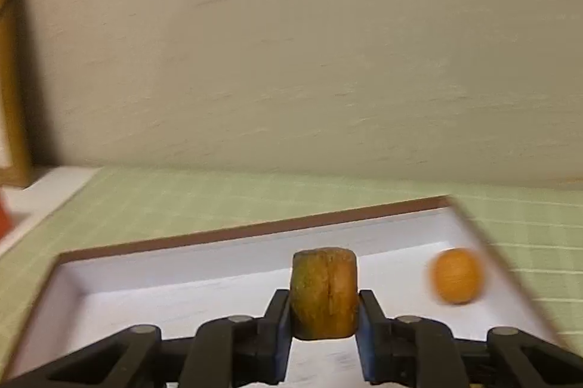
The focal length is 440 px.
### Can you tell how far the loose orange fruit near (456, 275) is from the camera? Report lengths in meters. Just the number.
0.288

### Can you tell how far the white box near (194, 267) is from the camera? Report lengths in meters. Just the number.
0.337

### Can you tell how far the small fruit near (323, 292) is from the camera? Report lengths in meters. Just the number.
0.141

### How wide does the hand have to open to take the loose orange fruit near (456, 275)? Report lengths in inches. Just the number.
1.5

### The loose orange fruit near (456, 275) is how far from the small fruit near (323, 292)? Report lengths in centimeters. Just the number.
17.3

